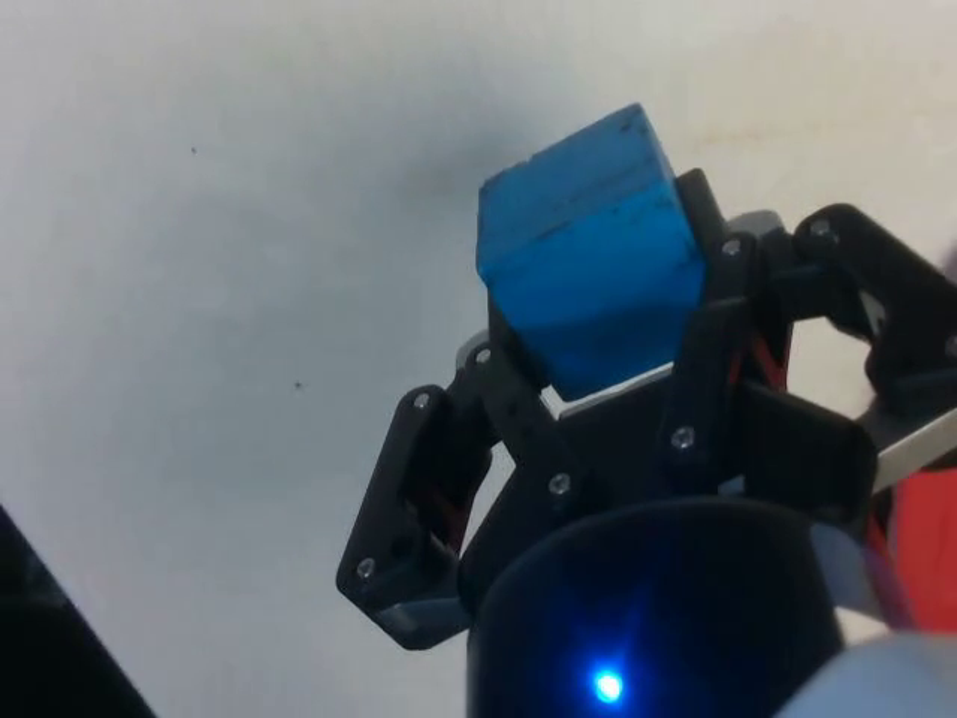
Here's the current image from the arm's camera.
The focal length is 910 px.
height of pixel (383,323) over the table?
0.000 m
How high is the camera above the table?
0.321 m
